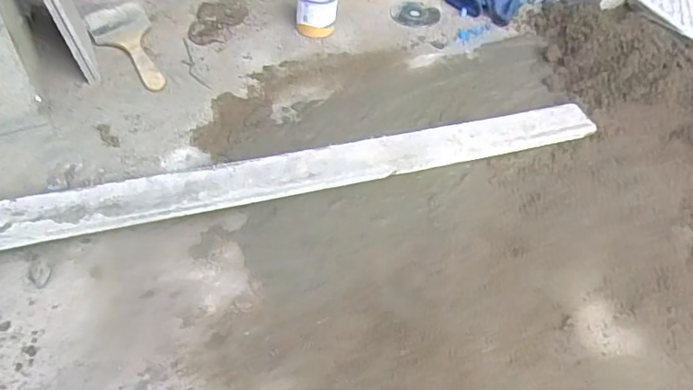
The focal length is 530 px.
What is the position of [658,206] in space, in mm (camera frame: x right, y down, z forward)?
(431, 16, 755)

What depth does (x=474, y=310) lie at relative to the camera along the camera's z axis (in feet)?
2.072

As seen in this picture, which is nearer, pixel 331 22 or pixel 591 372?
pixel 591 372

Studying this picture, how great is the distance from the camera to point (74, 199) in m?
0.620

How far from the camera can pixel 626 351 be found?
62.0 cm

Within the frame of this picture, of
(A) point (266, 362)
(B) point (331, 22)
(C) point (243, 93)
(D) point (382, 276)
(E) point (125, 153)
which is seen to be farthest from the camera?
(B) point (331, 22)

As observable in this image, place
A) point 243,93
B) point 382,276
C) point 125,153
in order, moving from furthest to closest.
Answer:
point 243,93, point 125,153, point 382,276

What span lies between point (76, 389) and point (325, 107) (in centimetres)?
49.4

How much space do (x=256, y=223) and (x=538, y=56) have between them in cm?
56.5

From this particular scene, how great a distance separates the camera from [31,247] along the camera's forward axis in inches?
24.13

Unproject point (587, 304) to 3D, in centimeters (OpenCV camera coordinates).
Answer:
(29.0, 13.2, 65.2)

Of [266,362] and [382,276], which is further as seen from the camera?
[382,276]

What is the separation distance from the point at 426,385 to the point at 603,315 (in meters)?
0.238

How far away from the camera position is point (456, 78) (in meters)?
0.868

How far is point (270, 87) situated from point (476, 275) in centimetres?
40.8

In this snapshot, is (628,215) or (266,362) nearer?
(266,362)

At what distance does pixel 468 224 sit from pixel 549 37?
42.2 centimetres

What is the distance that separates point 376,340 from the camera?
0.603 metres

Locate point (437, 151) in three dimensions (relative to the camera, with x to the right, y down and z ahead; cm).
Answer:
(12.5, -6.0, 74.6)

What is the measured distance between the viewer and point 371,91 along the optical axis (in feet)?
2.729

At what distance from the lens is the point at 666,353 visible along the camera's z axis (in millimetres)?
624

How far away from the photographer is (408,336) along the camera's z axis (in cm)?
60.7

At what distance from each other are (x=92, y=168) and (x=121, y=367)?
277mm
